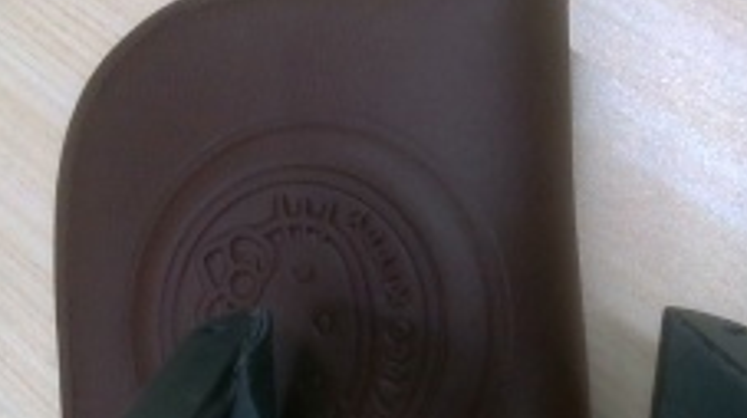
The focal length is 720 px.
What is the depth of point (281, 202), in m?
0.12
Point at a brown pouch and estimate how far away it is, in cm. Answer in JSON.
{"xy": [317, 156], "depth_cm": 11.6}
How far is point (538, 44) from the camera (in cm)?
11.0
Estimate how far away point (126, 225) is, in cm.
12.8
